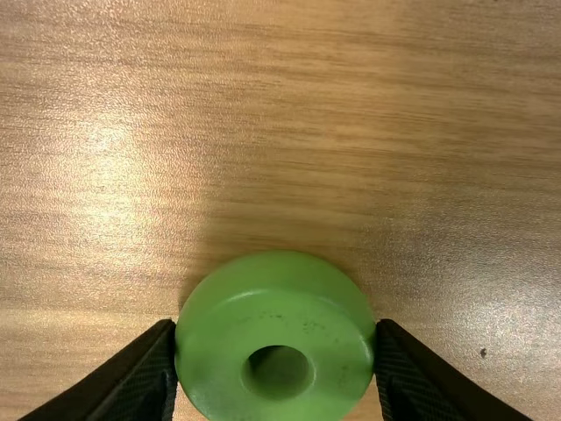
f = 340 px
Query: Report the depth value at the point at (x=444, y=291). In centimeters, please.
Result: 10.0 centimeters
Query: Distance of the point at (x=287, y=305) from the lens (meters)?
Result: 0.078 meters
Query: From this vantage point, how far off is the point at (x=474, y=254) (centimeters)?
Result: 9.6 centimeters
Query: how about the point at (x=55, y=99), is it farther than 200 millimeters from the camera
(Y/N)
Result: N
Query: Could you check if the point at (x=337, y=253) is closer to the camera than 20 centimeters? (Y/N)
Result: Y
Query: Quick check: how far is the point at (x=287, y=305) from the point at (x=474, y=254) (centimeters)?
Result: 5.8 centimeters
